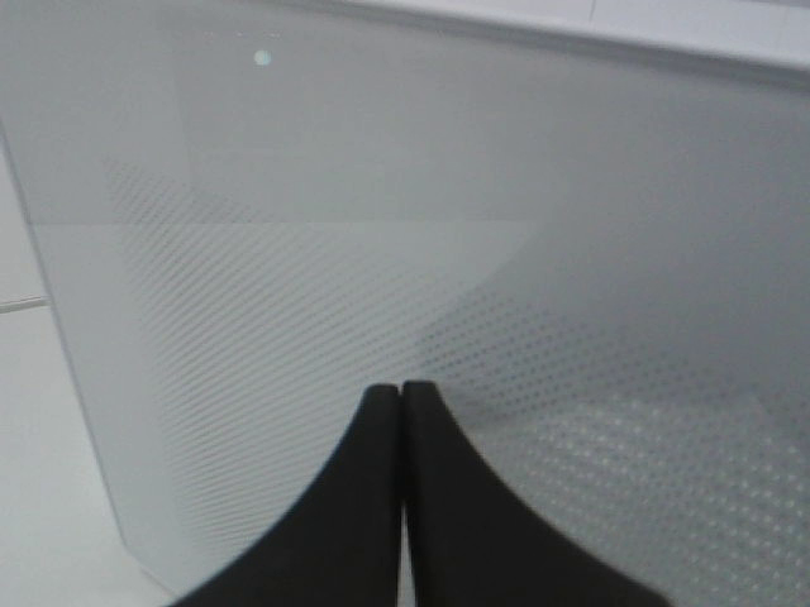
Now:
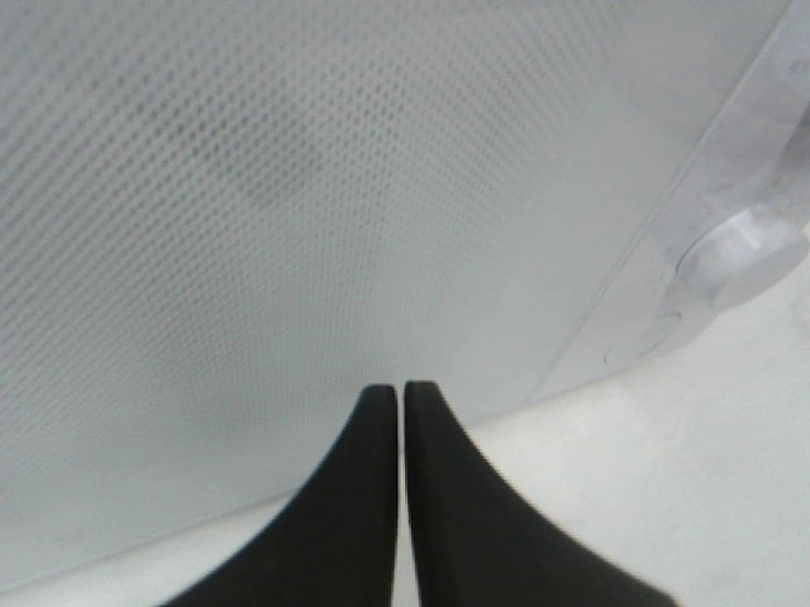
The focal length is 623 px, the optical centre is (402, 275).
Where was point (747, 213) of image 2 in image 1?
out of view
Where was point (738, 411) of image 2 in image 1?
out of view
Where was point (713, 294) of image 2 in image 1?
out of view
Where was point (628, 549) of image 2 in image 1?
out of view
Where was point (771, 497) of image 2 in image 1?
out of view
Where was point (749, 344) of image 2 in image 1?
out of view
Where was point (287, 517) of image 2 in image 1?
on the gripper
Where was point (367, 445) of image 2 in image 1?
on the gripper
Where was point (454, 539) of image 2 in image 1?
on the gripper
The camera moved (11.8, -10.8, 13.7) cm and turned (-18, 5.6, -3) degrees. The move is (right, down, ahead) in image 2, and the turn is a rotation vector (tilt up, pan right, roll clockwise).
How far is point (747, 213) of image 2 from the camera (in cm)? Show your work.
Match in image 1: out of view, so can't triangulate
Estimated depth ≈ 17.5 cm
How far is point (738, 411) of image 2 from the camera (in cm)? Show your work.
Match in image 1: out of view, so can't triangulate
Estimated depth ≈ 28.9 cm
